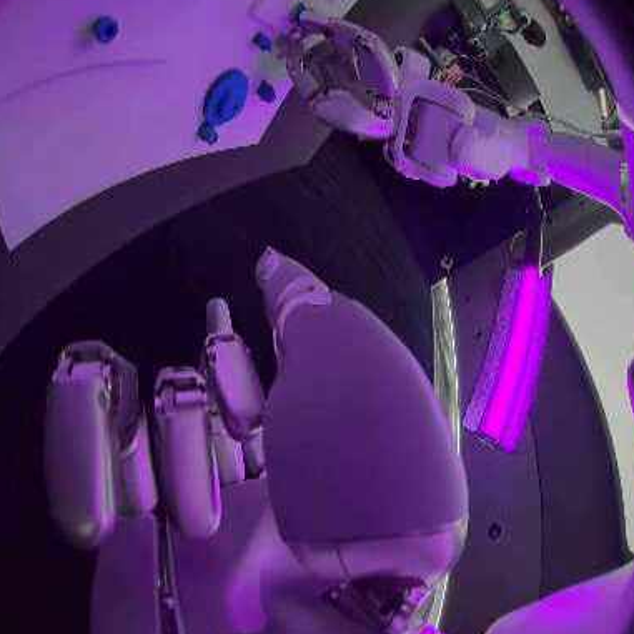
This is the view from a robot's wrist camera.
| which farther the surface at (253,128) or the surface at (158,195) | the surface at (253,128) |
| the surface at (197,105) → the surface at (257,105) length | 118 mm |
| Distance (the surface at (235,104), the surface at (158,195)) | 147 mm |
| distance from the surface at (208,133) to the surface at (451,262) | 2786 mm |
| more distant of the surface at (197,105) / the surface at (451,262) | the surface at (451,262) |
| deeper of the surface at (257,105) and the surface at (208,133) | the surface at (257,105) |
| camera depth of the surface at (235,104) | 208 mm |
